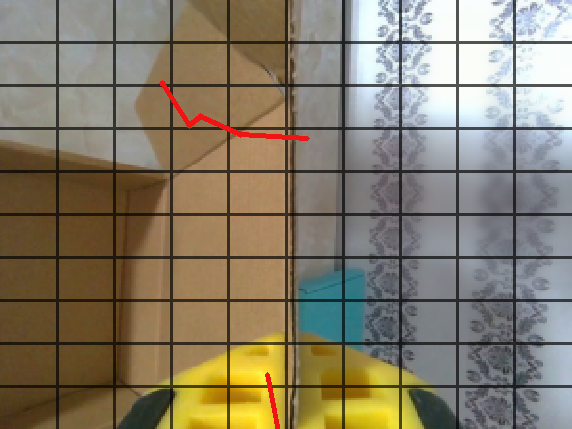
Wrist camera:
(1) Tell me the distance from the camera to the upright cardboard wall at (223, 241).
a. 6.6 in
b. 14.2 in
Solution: a
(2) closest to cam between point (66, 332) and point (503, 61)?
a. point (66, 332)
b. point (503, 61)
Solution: a
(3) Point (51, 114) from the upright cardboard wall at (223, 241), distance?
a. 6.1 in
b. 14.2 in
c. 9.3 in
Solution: a
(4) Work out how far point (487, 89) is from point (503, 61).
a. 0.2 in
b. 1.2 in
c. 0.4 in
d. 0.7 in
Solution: b
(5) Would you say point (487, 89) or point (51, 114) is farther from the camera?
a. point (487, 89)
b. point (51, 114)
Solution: a
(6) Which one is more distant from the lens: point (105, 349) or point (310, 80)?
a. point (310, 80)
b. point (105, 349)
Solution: a
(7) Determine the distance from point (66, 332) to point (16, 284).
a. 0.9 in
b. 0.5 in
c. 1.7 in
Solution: c
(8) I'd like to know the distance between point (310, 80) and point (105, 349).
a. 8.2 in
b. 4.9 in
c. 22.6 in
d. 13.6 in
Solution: d
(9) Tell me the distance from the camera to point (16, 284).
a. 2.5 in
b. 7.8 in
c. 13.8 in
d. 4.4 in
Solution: b
